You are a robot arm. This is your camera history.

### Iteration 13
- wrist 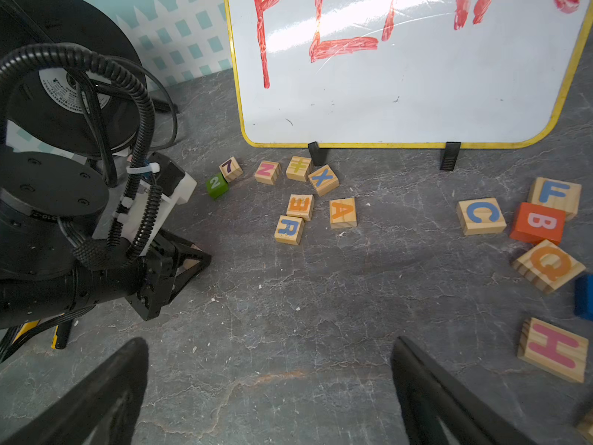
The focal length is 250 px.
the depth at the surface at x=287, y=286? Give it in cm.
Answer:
about 29.1 centimetres

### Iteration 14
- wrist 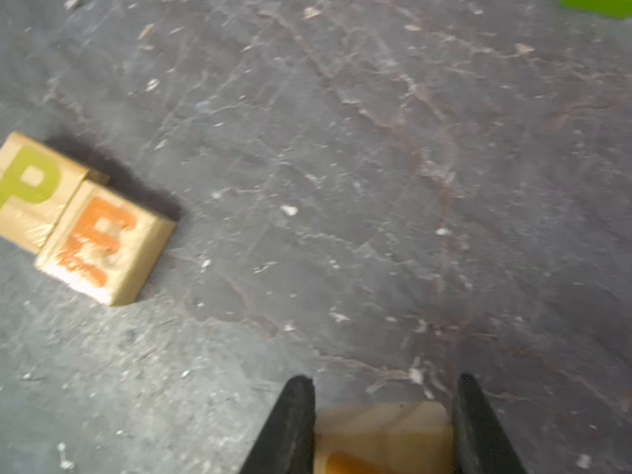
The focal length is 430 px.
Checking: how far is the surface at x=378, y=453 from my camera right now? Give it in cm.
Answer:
about 9.3 centimetres
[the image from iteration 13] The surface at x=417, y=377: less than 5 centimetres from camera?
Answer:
no

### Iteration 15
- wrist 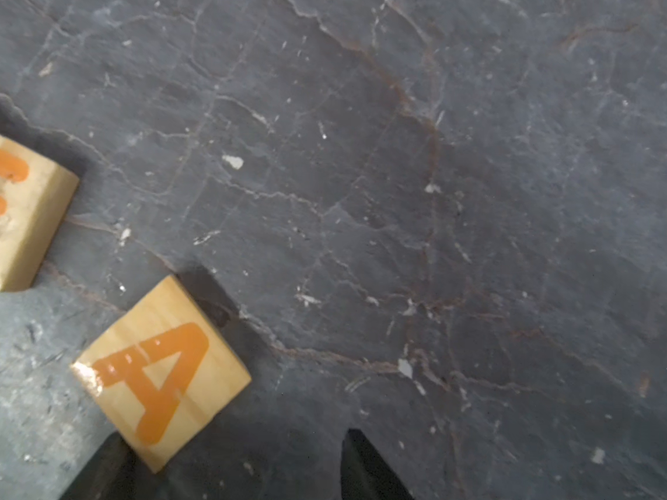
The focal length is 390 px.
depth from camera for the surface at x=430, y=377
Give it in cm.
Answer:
about 12.1 centimetres
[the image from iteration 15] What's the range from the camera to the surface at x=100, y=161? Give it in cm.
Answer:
about 9.2 centimetres
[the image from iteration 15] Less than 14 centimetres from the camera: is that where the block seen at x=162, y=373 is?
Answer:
yes
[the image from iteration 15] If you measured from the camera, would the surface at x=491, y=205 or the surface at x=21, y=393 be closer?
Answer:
the surface at x=21, y=393
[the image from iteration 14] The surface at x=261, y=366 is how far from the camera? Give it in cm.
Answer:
about 16.5 centimetres
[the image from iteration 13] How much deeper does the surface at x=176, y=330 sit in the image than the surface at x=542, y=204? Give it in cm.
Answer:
about 5.1 centimetres
